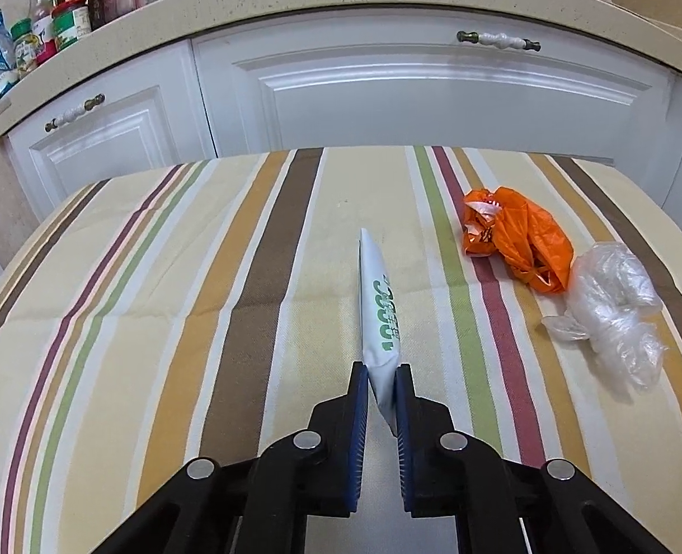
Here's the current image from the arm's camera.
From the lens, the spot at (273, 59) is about 36.4 centimetres away.
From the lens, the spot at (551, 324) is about 15.6 centimetres away.
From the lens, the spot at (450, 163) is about 31.2 centimetres away.
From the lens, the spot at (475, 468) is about 6.4 centimetres away.
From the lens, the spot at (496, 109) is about 41.8 centimetres away.
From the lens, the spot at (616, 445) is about 10.9 centimetres away.
